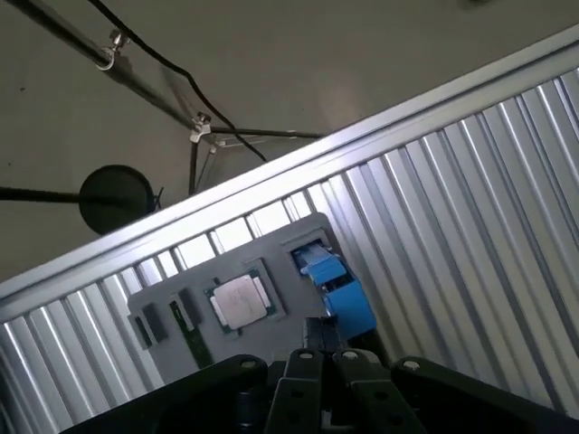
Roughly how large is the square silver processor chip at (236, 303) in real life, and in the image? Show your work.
Real size ≈ 4.8 cm
Edges: (216, 312), (264, 291)
Size in the image = √((264 − 216)² + (312 − 291)²) = 52 px
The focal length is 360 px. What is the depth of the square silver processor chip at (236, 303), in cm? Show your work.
Distance = focal length × real size / size in the image = 360 × 4.8 / 52 = 33.2 cm
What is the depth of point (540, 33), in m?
1.127
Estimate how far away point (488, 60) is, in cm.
113.2
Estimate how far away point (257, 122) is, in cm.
113.5
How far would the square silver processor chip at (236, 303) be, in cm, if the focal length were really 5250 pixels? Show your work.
Distance = focal length × real size / size in the image = 5250 × 4.8 / 52 = 484.6 cm
